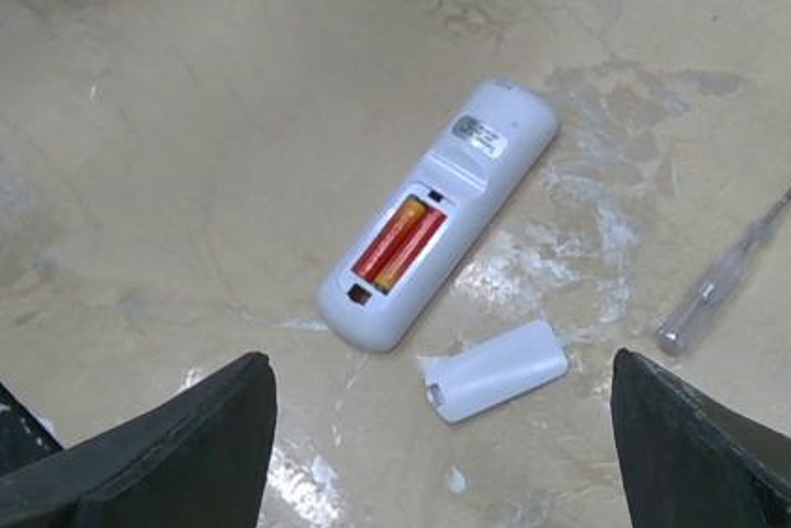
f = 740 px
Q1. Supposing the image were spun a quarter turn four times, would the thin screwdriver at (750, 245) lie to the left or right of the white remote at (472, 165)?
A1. right

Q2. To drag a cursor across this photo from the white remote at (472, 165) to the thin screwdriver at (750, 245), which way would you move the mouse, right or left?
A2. right

